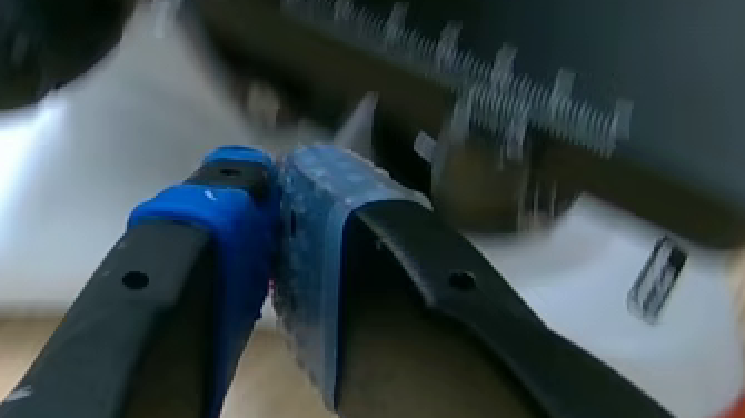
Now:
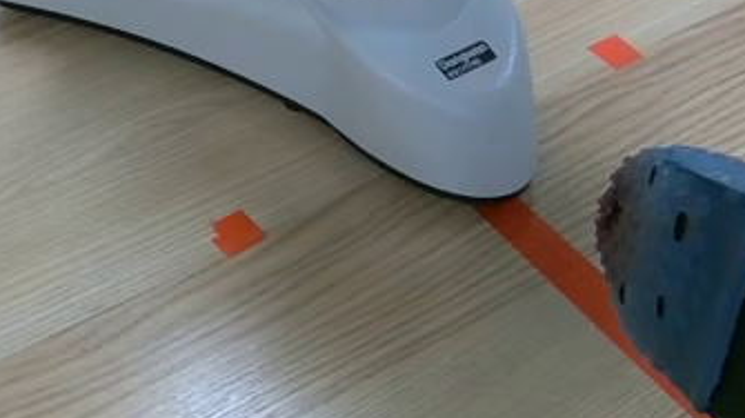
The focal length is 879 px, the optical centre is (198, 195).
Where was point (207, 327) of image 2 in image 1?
out of view
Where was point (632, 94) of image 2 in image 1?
out of view
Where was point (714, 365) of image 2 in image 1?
on the gripper
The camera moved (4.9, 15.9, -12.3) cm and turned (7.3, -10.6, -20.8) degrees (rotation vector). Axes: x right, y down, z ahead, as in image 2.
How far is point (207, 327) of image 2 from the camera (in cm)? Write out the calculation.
In image 1: out of view, so can't triangulate
Depth by eye ≈ 33.2 cm
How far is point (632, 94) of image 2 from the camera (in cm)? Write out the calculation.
In image 1: out of view, so can't triangulate
Depth by eye ≈ 40.3 cm
